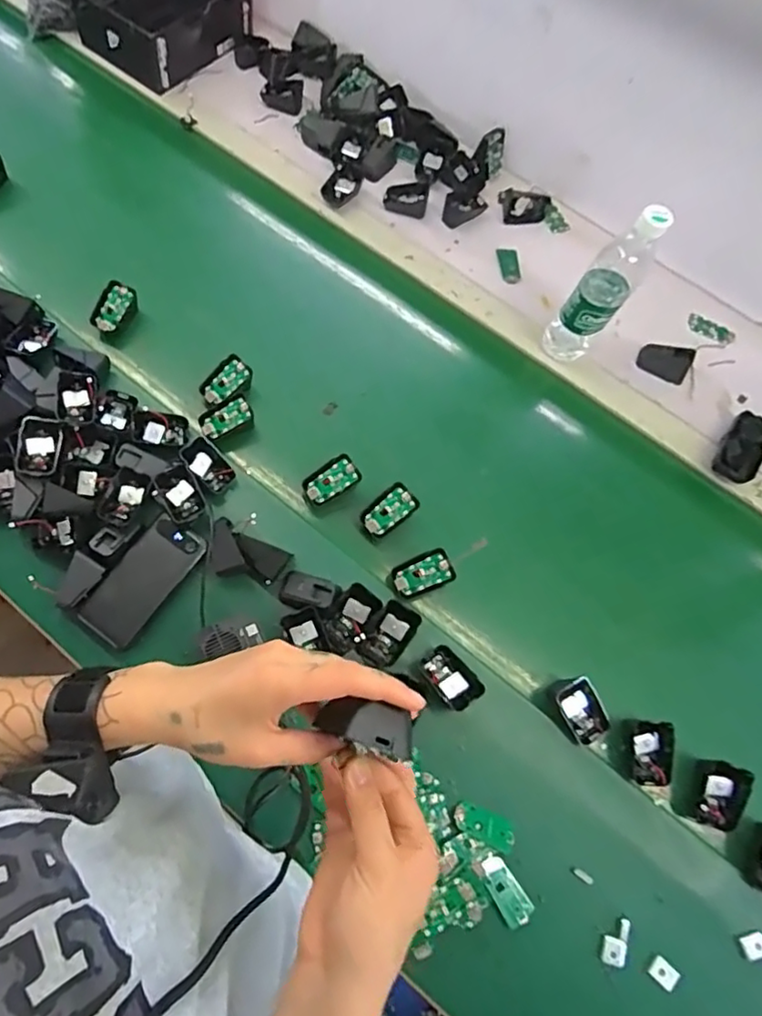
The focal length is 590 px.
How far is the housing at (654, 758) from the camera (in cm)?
64.3
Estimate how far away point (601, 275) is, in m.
0.711
